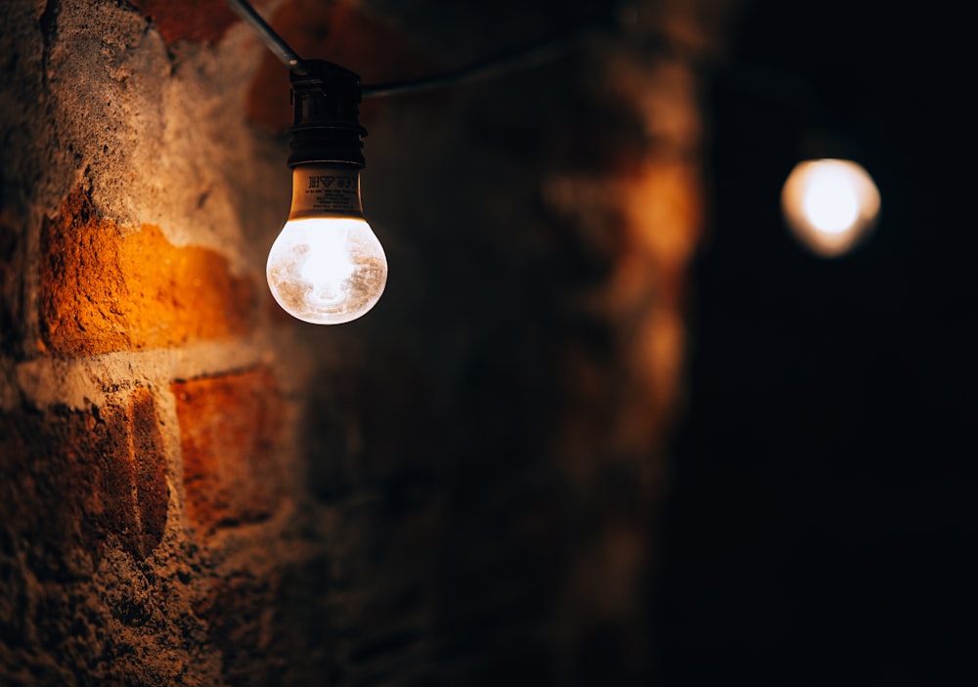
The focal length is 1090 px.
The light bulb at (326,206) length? 9.7 centimeters
